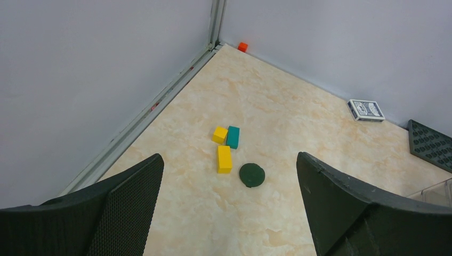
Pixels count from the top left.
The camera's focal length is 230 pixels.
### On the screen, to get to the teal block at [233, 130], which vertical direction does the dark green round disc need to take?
Up.

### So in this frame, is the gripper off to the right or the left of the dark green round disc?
Left.

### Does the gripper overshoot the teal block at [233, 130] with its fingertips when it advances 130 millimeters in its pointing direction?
No.

